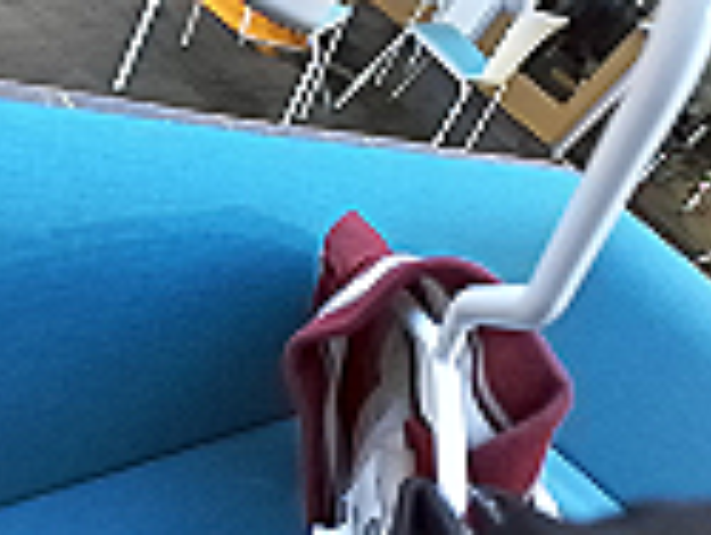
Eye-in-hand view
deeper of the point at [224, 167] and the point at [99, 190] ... the point at [224, 167]
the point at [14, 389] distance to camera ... 32.6 cm
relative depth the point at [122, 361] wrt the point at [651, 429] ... -40.3 cm
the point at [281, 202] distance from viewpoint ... 39.0 cm
